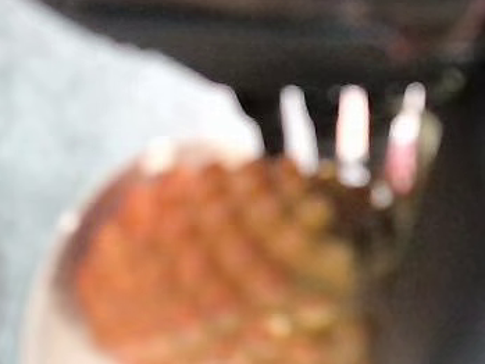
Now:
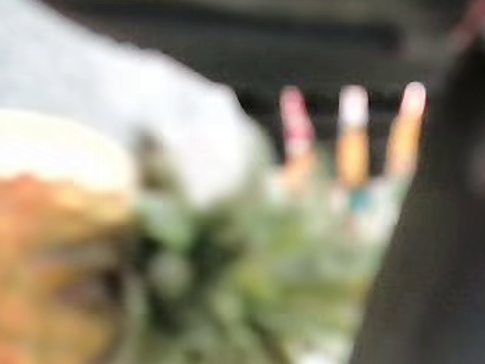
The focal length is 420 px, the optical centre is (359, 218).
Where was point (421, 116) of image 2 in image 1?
on the gripper
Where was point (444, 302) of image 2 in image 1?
on the gripper
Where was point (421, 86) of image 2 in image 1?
on the gripper
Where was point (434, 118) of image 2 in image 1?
on the gripper
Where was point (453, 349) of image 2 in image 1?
on the gripper
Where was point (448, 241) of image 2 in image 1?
on the gripper
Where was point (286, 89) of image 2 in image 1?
on the gripper
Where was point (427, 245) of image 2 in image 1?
on the gripper
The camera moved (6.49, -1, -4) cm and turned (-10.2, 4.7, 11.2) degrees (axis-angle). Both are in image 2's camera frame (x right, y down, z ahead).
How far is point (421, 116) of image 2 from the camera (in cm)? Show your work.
Match in image 1: it moves with the camera, so can't triangulate
Depth by eye ≈ 6.4 cm
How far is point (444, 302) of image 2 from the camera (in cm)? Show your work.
Match in image 1: it moves with the camera, so can't triangulate
Depth by eye ≈ 6.4 cm
